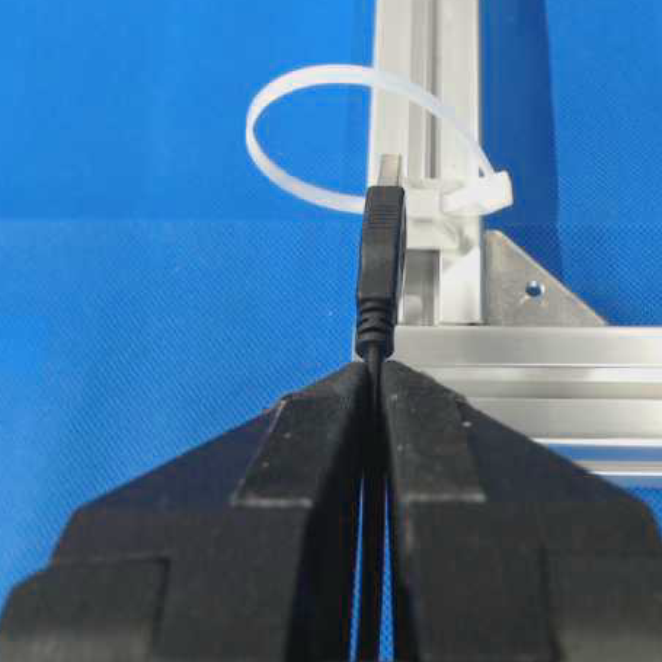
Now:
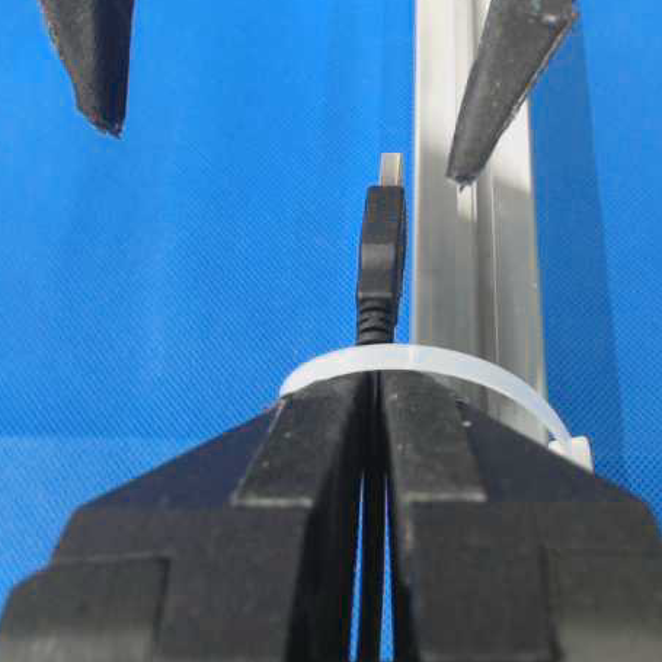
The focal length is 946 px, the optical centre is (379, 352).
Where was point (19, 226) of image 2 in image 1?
[47, 59]
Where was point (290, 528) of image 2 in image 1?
on the gripper
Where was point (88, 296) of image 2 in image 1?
[105, 111]
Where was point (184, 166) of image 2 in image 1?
[189, 9]
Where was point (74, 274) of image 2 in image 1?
[94, 95]
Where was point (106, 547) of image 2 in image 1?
on the gripper
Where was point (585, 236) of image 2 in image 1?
[536, 56]
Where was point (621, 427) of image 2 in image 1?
[558, 203]
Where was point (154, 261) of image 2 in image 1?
[162, 83]
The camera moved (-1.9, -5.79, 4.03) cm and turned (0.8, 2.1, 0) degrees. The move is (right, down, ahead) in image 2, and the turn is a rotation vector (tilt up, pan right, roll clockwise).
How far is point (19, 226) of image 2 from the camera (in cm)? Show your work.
Same point in image 1: (47, 59)
Lens distortion: small
With the camera's turn undone = (47, 59) rotated by (-0.8, -2.1, 0) degrees = (9, 70)
Shift in y = 70 - 226 = -156 px
Pixels from centre = 70 - 352 = -282 px
Depth = (focal length × move down - pixels from centre × move ahead) / shift = (946 × (-5.79) - (-282) × 4.03) / (-156) = (-5477.34 - (-1136.46)) / (-156) = -4340.88 / (-156) = 27.8 cm
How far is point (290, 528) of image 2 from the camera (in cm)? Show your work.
Same point in image 1: it moves with the camera, so can't triangulate
Depth ≈ 7.9 cm
